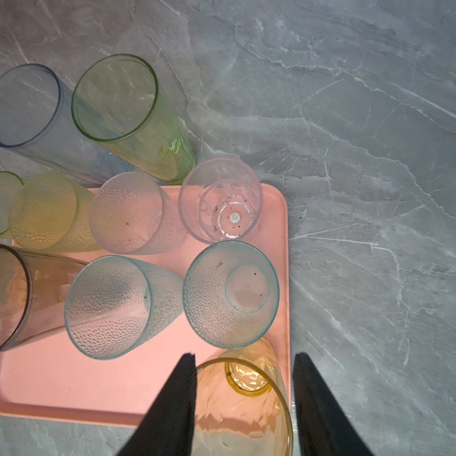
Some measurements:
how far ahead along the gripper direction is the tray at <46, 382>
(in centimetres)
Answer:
14.1 centimetres in the pointing direction.
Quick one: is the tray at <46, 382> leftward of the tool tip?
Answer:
yes
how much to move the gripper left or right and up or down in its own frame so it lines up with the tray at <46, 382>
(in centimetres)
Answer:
Move 26.1 centimetres left and 22.7 centimetres down.
